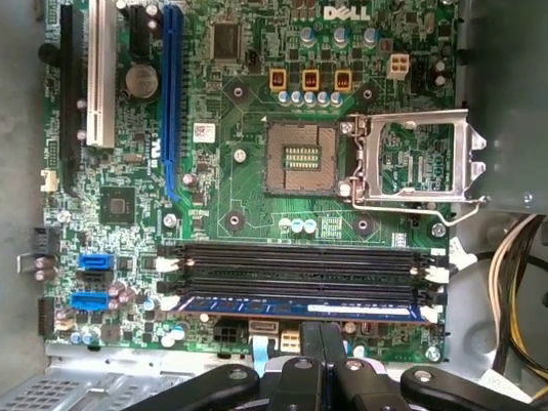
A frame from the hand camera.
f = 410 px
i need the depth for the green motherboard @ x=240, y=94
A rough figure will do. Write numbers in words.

twenty-four centimetres

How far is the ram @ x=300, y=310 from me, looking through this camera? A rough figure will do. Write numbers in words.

twenty-two centimetres

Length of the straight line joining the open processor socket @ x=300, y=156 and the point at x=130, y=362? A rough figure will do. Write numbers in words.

seventeen centimetres

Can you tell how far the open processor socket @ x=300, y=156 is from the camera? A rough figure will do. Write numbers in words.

twenty-four centimetres

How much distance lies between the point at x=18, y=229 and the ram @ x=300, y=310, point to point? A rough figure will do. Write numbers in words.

seventeen centimetres

